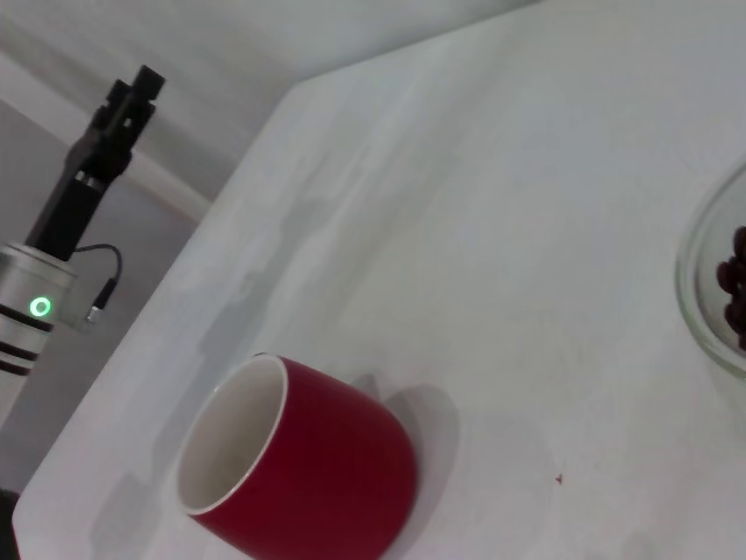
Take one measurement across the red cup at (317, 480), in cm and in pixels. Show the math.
Real span ~ 11.0 cm
Endpoints: (196, 420), (404, 523)
Apparent span = sqrt((404 - 196)**2 + (523 - 420)**2) = 232 px
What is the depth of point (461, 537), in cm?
29.0
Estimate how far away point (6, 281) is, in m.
0.478
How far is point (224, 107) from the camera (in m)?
1.016
